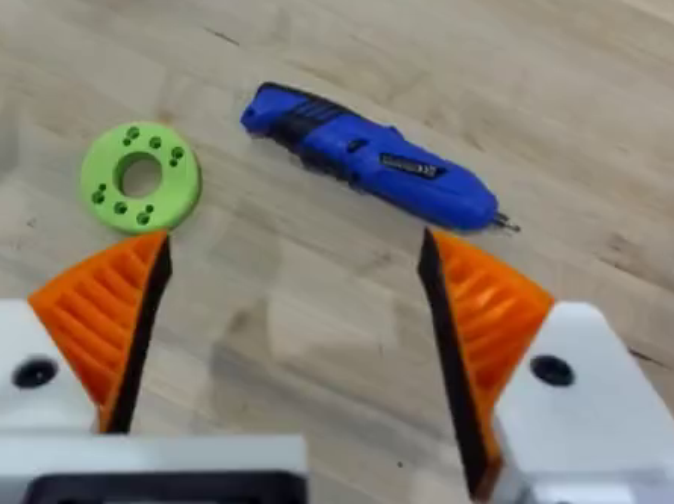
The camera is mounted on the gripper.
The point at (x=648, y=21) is 0 inches above the table.
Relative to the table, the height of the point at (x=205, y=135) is 0 inches.
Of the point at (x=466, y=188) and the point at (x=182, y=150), the point at (x=182, y=150) is lower.
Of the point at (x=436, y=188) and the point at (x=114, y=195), the point at (x=114, y=195) is lower.
